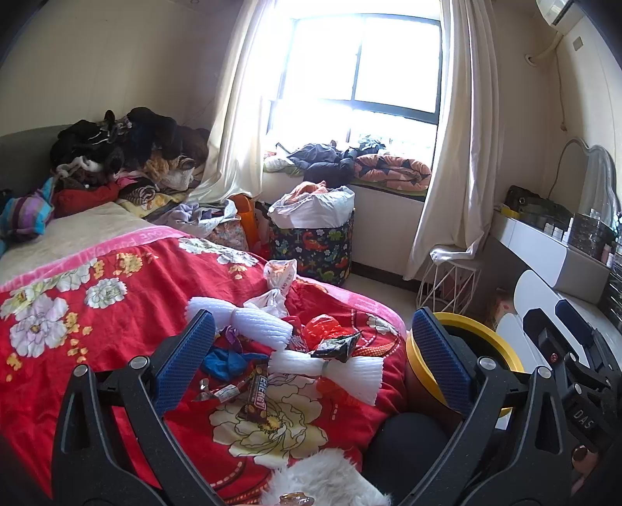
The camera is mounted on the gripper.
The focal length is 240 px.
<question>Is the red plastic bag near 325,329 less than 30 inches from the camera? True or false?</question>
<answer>True</answer>
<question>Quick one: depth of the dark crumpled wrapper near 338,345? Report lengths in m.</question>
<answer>From where the picture was taken, the dark crumpled wrapper near 338,345 is about 0.262 metres away.</answer>
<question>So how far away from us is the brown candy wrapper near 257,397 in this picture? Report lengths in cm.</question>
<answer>The depth of the brown candy wrapper near 257,397 is 22.4 centimetres.</answer>
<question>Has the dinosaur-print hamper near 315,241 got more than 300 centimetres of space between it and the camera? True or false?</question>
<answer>False</answer>
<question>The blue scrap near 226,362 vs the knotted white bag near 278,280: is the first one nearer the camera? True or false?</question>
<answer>True</answer>
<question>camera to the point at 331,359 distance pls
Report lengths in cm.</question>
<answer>The depth of the point at 331,359 is 26.5 centimetres.</answer>
